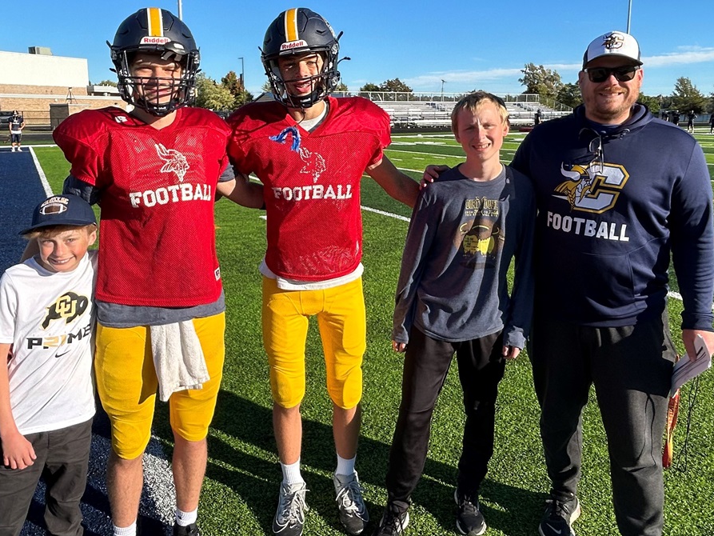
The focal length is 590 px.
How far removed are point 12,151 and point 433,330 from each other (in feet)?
75.9

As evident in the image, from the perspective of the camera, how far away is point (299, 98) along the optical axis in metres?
2.20

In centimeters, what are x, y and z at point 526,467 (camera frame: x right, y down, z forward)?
(81, 95, 281)

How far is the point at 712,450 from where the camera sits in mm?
2935

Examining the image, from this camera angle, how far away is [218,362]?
2188 mm

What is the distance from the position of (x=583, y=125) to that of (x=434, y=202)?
0.60 metres

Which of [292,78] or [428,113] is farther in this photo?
[428,113]

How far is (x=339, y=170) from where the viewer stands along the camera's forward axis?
2.29m

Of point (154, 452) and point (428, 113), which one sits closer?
point (154, 452)

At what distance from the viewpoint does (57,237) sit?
1873 millimetres

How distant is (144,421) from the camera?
2104 millimetres

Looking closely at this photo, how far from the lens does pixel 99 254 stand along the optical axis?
2.01 metres

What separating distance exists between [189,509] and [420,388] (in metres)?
1.01

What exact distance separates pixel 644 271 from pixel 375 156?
1.11 metres

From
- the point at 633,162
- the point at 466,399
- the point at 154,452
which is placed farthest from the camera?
the point at 154,452

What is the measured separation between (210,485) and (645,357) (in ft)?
6.23

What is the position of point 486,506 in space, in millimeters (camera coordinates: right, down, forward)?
(560, 1033, 2544)

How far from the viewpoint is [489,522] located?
245 centimetres

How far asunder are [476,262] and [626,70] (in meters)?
0.84

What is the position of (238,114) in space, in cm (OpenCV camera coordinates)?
(-47, -60, 229)

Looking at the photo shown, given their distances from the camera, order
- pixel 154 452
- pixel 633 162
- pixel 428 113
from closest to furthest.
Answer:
pixel 633 162 → pixel 154 452 → pixel 428 113

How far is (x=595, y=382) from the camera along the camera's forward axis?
2184 millimetres

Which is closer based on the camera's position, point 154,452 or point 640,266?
point 640,266
